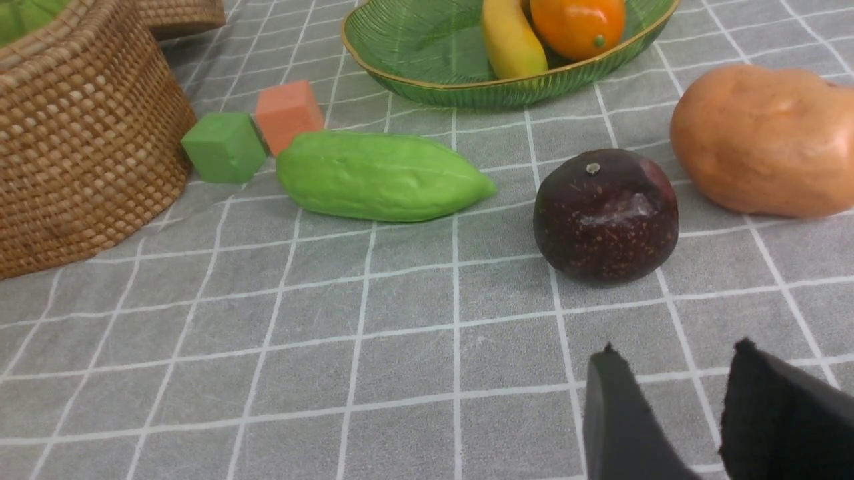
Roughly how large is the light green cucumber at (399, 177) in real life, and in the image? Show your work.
Actual size ~ 12.6 cm
Edge pixels: (276, 170), (494, 184)
Size in the image = sqrt((494 - 276)**2 + (184 - 170)**2) = 218 px
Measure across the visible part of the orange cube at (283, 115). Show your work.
Actual size ~ 4.3 cm
Edge pixels: (259, 128), (315, 100)
Size in the image = sqrt((315 - 259)**2 + (128 - 100)**2) = 63 px
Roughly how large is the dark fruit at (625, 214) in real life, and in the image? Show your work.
Actual size ~ 6.2 cm
Edge pixels: (533, 225), (677, 208)
Size in the image = sqrt((677 - 533)**2 + (225 - 208)**2) = 145 px
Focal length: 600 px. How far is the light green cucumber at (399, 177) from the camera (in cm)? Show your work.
Distance = focal length * actual size / size in the image = 600 * 12.6 / 218 = 34.7 cm
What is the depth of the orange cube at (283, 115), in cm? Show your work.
Distance = focal length * actual size / size in the image = 600 * 4.3 / 63 = 41.0 cm
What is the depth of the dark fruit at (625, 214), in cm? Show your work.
Distance = focal length * actual size / size in the image = 600 * 6.2 / 145 = 25.7 cm
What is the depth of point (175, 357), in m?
0.310
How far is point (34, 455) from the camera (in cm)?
28.3
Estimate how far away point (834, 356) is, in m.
0.236
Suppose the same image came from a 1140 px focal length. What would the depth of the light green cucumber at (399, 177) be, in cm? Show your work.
Distance = focal length * actual size / size in the image = 1140 * 12.6 / 218 = 65.9 cm
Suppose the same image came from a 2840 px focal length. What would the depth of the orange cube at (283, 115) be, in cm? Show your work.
Distance = focal length * actual size / size in the image = 2840 * 4.3 / 63 = 193.8 cm
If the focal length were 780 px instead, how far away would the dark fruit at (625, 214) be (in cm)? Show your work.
Distance = focal length * actual size / size in the image = 780 * 6.2 / 145 = 33.4 cm
